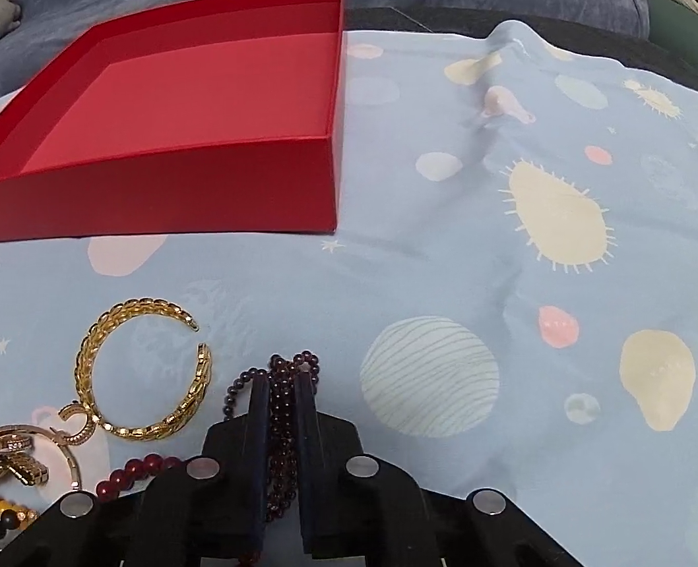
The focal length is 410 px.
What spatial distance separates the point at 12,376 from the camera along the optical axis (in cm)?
13.6

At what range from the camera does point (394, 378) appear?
139mm

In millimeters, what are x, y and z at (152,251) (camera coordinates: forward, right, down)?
(175, -91, -15)

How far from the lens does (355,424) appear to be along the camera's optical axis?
13.0 cm

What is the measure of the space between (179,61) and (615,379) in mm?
376

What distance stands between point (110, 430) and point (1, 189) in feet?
0.450

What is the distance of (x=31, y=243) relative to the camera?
0.599ft

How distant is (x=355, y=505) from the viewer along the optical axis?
7.2 centimetres

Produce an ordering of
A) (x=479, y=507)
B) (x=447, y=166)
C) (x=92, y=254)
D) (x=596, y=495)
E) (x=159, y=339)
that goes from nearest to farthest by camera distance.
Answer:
(x=479, y=507)
(x=596, y=495)
(x=159, y=339)
(x=92, y=254)
(x=447, y=166)

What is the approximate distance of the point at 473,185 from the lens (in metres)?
0.186

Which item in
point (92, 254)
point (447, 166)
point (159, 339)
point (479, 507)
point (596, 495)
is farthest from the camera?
point (447, 166)

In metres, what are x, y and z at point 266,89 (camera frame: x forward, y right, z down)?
(0.256, -0.053, -0.135)

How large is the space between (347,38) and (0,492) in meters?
0.389

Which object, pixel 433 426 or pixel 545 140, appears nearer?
pixel 433 426

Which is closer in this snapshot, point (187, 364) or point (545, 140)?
point (187, 364)

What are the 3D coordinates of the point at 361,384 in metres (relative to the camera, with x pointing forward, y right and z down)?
(0.139, 0.005, 0.035)

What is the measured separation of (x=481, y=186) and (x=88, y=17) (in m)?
0.971

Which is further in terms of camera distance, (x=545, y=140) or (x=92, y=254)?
(x=545, y=140)

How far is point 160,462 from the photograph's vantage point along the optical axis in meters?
0.119

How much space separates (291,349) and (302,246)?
0.048 metres

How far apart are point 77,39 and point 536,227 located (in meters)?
0.390

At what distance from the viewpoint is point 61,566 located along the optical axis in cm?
4.2

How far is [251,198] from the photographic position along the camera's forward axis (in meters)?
0.160
